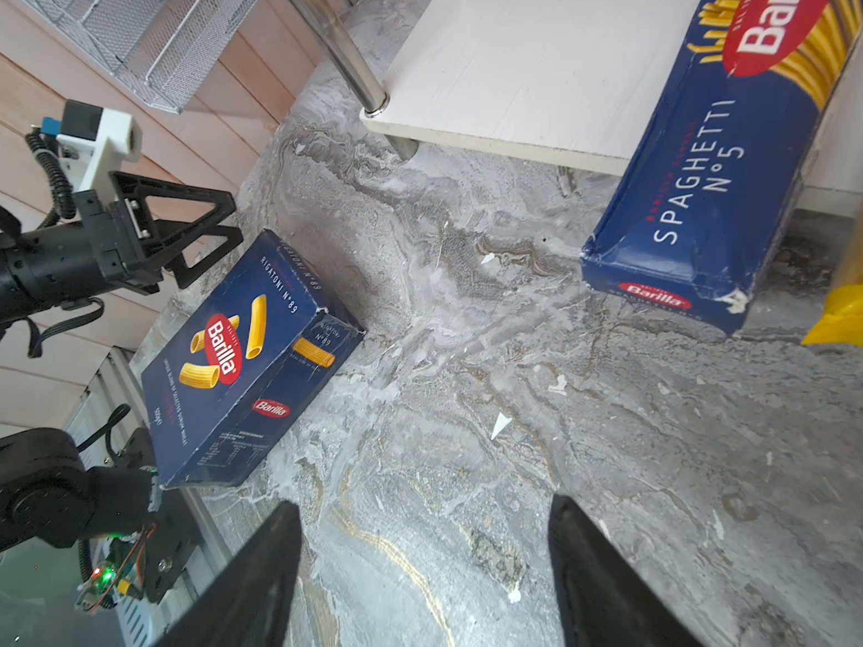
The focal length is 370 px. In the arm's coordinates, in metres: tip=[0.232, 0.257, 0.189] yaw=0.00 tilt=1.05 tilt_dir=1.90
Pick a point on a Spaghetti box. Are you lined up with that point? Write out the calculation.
Spaghetti box: at (268, 337)
Spot straight below the gripper: (555, 518)
Error right in the image: about -0.205 m
Error up in the image: about 0.133 m
Image right, in the arm's axes = (cos(yaw), sin(yaw)) = (cos(0.00), sin(0.00)) = (1.000, 0.000)
Image up, in the arm's axes = (-sin(yaw), cos(yaw)) = (0.000, 1.000)
Move = error right * image right + error up * image up = -0.205 * (1.000, 0.000) + 0.133 * (0.000, 1.000) = (-0.205, 0.133) m
Goal = tip + move = (0.232, 0.257) + (-0.205, 0.133) = (0.027, 0.390) m
Distance to move = sqrt((-0.205)^2 + 0.133^2) = 0.244 m
Lined up (within 0.02 m)? 0.244 >= 0.02, so no
